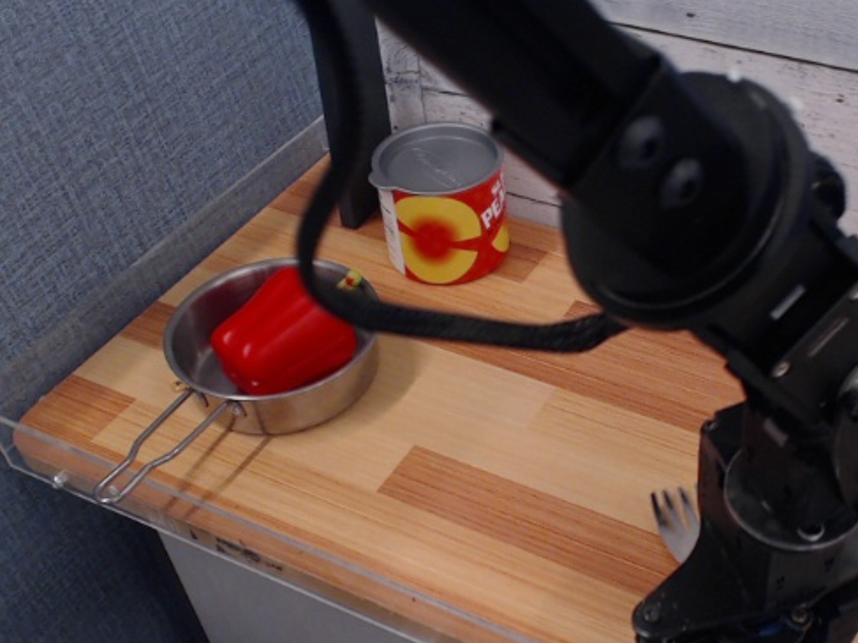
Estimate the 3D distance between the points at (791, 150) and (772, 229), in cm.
1.4
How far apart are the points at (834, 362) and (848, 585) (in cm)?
14.3
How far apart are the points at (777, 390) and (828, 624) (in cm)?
15.1
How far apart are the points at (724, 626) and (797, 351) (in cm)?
14.4
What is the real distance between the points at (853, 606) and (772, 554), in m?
0.058
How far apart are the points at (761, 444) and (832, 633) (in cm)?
9.7
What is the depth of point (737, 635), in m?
0.342
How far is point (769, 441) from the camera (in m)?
0.285
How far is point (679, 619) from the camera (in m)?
0.331
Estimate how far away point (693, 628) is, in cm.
33.0
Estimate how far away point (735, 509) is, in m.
0.302
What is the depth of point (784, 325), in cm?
22.5
